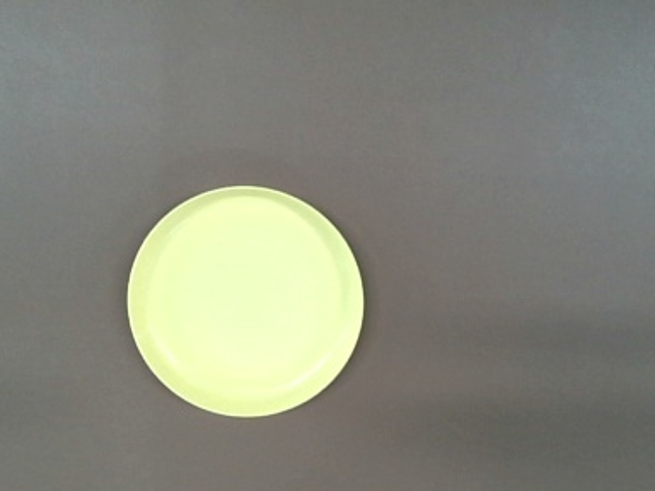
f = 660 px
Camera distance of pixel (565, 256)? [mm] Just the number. 534
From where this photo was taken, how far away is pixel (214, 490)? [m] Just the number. 0.541
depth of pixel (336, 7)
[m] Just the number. 0.502
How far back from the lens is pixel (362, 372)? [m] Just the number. 0.536
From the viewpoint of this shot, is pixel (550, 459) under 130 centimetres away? yes
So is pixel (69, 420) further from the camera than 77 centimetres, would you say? no
